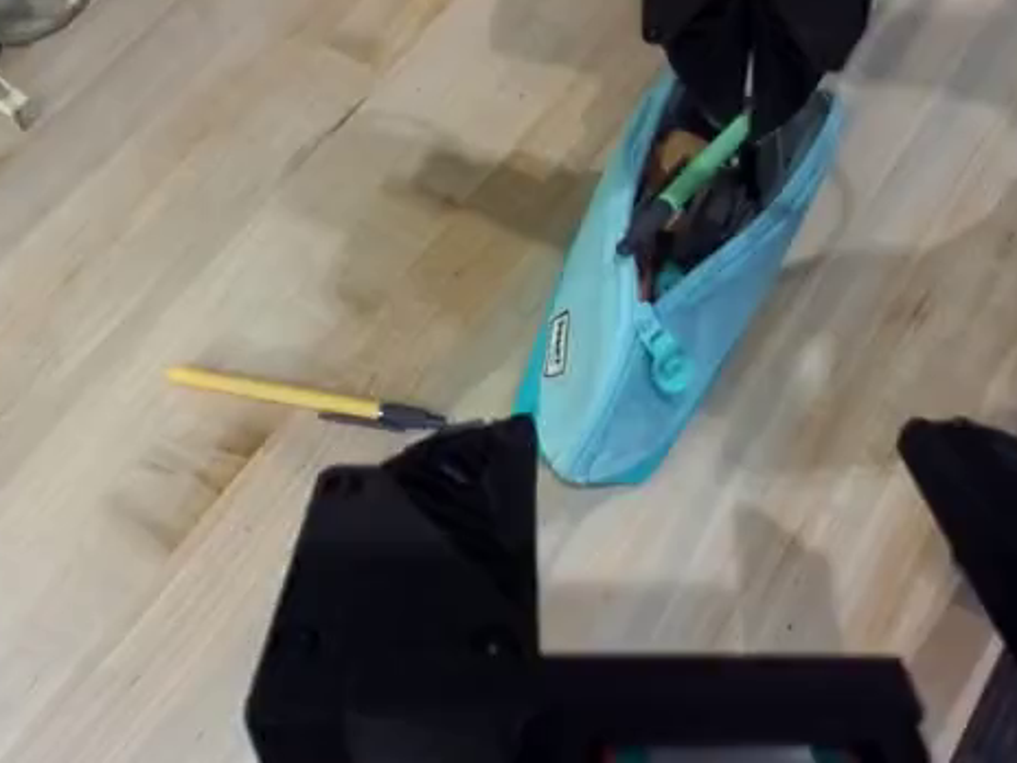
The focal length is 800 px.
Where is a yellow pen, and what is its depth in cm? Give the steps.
Pixel: (272, 391)
Edges: (169, 376), (445, 425)
Size in pixels = sqrt((445 - 169)**2 + (425 - 376)**2) = 280 px
Physical size ~ 14.5 cm
Distance = focal length * physical size / size in pixels = 800 * 14.5 / 280 = 41.4 cm
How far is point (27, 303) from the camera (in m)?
0.43
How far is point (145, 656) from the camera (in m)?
0.37
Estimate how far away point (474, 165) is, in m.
0.46
